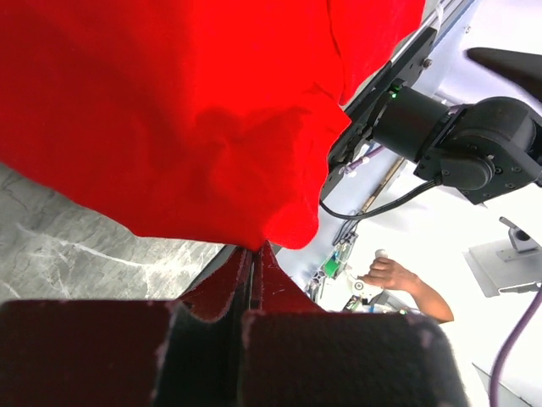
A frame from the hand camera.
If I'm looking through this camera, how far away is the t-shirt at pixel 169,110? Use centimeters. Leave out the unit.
12.4
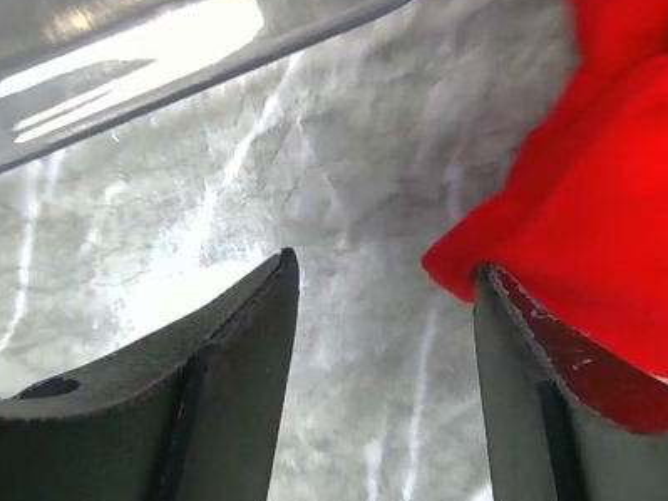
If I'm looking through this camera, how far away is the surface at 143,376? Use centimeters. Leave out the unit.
8.5
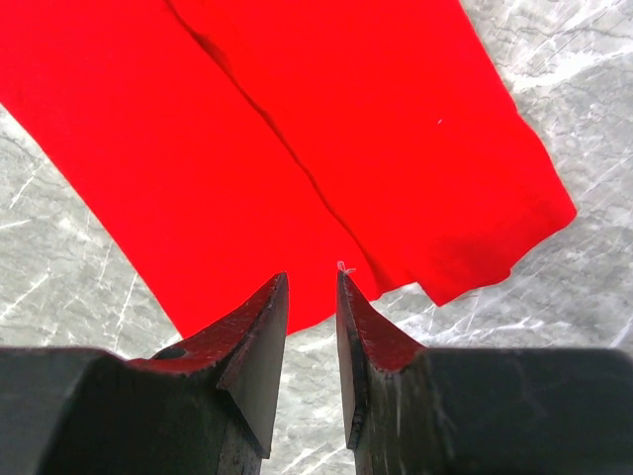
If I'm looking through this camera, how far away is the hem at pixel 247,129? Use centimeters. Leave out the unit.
22.1
